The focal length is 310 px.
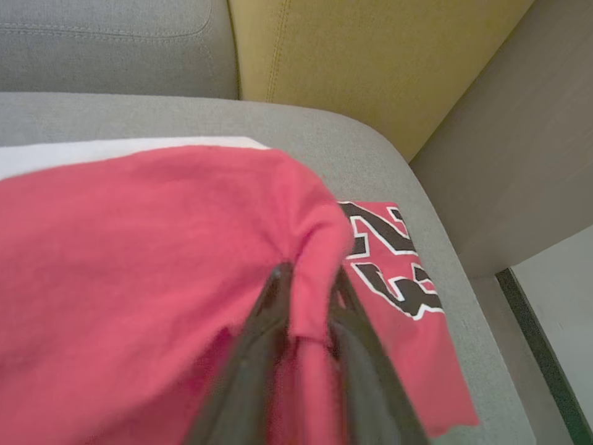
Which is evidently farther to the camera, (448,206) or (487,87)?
(448,206)

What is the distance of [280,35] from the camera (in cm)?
35.1

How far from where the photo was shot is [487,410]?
6.91 inches

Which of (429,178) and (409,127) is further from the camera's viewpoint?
(429,178)

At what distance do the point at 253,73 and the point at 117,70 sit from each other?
0.163 m

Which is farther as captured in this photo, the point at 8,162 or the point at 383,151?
the point at 383,151

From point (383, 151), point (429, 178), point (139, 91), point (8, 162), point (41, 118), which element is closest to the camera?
point (8, 162)

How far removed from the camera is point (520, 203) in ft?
1.316

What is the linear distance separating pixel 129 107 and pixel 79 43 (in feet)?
0.503

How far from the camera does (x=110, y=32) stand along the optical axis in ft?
1.167

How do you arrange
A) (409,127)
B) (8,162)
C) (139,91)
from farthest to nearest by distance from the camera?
1. (409,127)
2. (139,91)
3. (8,162)

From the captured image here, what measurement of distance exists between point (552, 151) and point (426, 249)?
259mm

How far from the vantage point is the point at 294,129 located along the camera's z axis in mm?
304

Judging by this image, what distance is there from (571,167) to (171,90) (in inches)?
19.34

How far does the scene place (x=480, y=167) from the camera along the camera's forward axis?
1.502ft

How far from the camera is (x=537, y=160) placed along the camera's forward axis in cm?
37.8

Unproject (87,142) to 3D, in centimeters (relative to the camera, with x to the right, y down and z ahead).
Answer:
(-14.8, -5.6, 22.0)

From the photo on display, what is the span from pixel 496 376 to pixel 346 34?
340 millimetres

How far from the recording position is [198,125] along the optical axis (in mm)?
270

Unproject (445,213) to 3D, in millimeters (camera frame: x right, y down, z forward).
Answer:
(260, -15, 526)

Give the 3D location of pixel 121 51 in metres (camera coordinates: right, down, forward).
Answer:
(-0.201, -0.196, 0.362)

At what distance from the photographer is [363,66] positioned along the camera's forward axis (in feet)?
1.182

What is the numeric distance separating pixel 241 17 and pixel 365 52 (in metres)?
0.187
